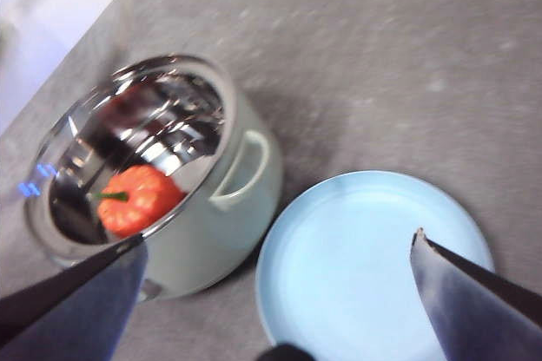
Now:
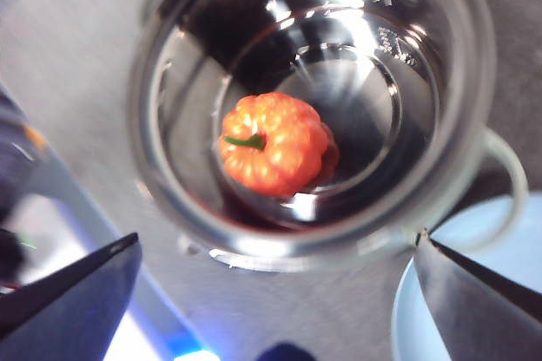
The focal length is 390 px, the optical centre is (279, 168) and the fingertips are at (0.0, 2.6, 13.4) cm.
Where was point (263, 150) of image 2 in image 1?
[128, 200]
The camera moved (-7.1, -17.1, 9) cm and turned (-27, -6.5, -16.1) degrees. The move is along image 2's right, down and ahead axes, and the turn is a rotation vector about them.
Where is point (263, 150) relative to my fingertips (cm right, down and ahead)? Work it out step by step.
Match in image 1: (128, 200)
Lens distortion: small
Corrected for the turn = (128, 200) rotated by (27, 6.5, 16.1) degrees = (189, -29)
Disparity in y = -29 − 150 = -179 px
Pixels from centre = -29 − 168 = -197 px
Depth = (focal length × move down − pixels from centre × move ahead) ÷ disparity = (390 × (-17.1) − (-197) × 9) ÷ (-179) = (-6669 − (-1773)) ÷ (-179) = -4896 ÷ (-179) = 27.4 cm
Right of the camera = (x − centre x) × depth ÷ focal length = (263 − 279) × 27.4 ÷ 390 = -1.1 cm
Down from the camera = (y − centre y) × depth ÷ focal length = (150 − 168) × 27.4 ÷ 390 = -1.3 cm
From the fingertips = (right, down, depth) − fingertips = (-1.1, -1.3, 27.4) − (0.0, 2.6, 13.4) = (-1.1, -3.9, 14.0) cm
Is that point where the fingertips would close? no
